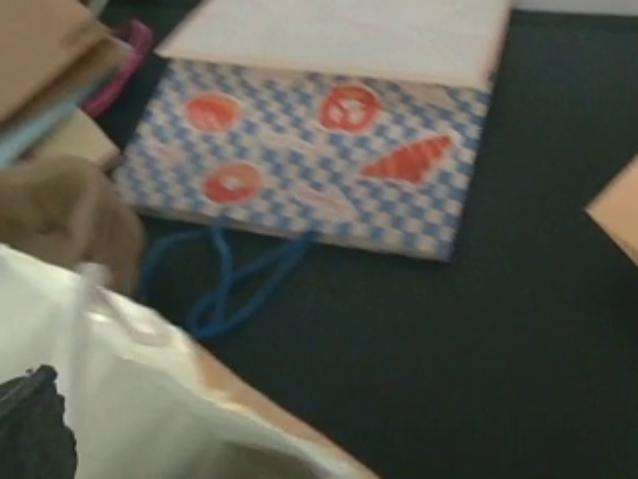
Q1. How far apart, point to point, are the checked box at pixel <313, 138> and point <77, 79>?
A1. roughly 21.5cm

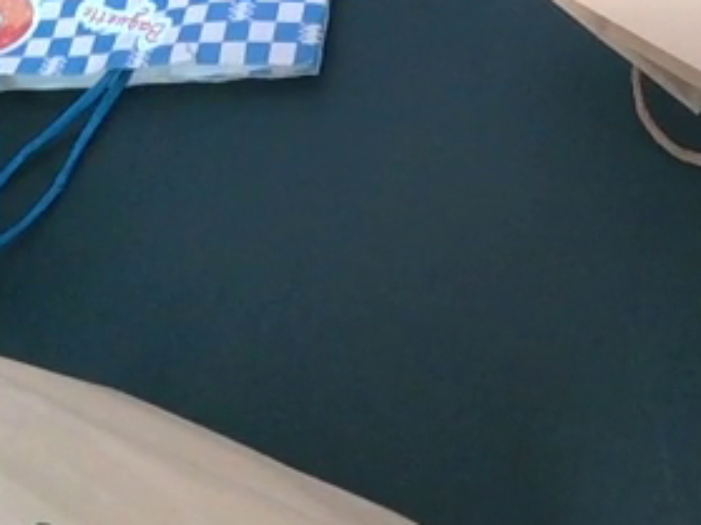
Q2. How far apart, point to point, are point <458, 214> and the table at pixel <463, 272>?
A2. roughly 2.6cm

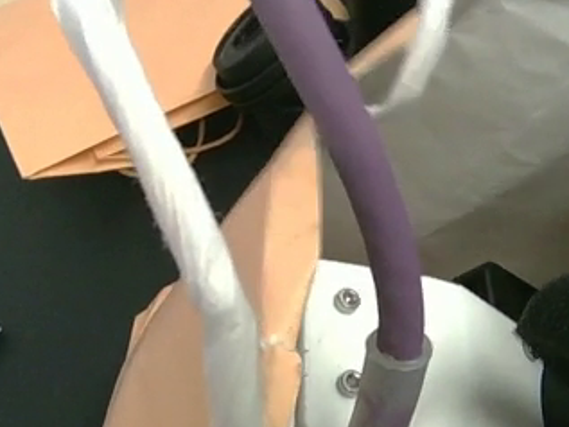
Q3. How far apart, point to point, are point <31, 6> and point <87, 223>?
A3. roughly 22.0cm

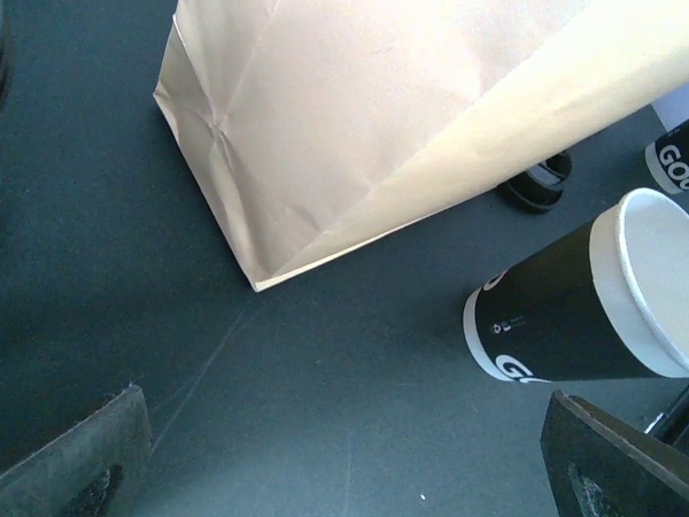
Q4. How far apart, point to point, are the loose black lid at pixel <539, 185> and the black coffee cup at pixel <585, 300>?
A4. roughly 15.7cm

